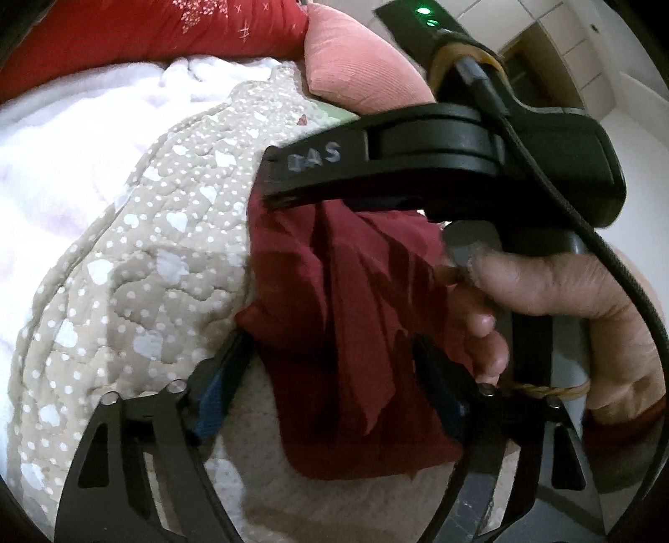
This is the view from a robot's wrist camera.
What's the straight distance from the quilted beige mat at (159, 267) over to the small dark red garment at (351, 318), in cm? 9 cm
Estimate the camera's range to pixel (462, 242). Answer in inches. 4 in
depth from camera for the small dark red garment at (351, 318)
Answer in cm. 11 cm
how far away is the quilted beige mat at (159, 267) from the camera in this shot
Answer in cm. 10 cm
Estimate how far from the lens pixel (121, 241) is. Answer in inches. 3 in
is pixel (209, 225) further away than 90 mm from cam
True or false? true
